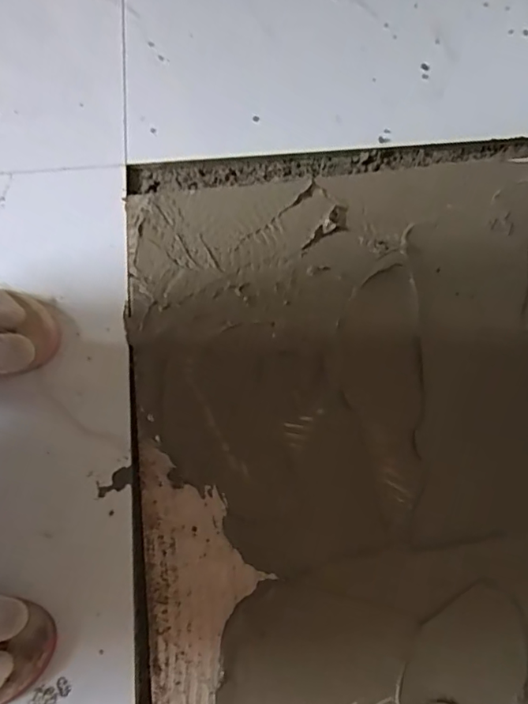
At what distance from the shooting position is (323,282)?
559 millimetres

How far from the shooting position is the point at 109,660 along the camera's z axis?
0.396 m

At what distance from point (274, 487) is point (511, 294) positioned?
0.329 m

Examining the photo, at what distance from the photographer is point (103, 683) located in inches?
15.28

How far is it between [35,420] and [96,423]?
0.199ft

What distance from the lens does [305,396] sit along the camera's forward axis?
490 mm

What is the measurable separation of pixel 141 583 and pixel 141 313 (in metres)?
0.279

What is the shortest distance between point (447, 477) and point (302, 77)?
0.558m

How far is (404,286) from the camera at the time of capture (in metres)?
0.539

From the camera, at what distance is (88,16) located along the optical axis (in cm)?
82.1

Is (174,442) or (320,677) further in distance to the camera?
(174,442)

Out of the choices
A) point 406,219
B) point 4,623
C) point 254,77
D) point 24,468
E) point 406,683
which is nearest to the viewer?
point 406,683

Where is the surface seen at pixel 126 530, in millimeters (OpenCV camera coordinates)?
(-125, 171, 452)

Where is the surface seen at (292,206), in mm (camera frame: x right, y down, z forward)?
(42, -151, 615)

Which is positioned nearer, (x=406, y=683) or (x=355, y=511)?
(x=406, y=683)

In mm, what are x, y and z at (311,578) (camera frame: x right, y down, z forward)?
(42, 208, 404)

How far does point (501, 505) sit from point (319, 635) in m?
0.211

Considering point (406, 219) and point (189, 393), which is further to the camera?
point (406, 219)

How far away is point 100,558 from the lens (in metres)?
0.441

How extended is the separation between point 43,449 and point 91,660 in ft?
0.666

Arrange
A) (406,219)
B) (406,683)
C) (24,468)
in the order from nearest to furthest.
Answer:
1. (406,683)
2. (24,468)
3. (406,219)

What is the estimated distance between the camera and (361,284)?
1.806ft

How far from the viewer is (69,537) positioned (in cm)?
45.6
